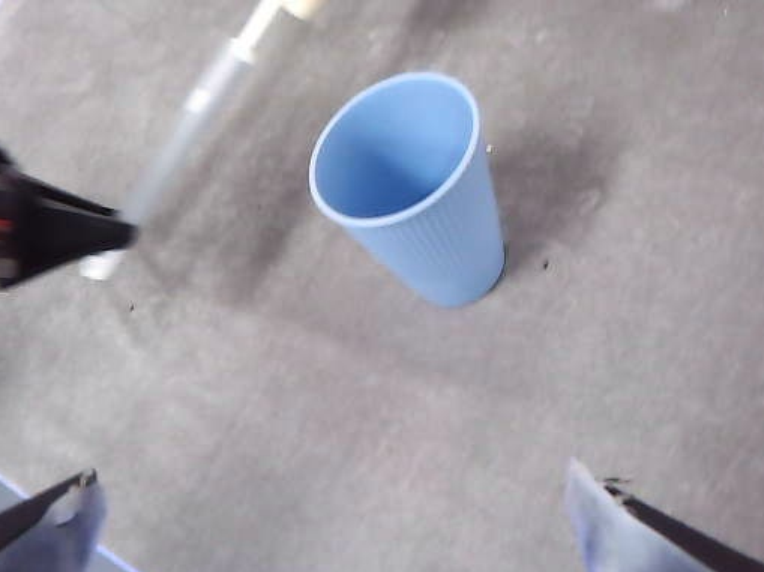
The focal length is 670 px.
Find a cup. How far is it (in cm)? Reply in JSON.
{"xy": [398, 161], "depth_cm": 36.1}
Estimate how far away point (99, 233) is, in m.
0.40
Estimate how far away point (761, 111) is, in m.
0.35
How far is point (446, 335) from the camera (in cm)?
38.3
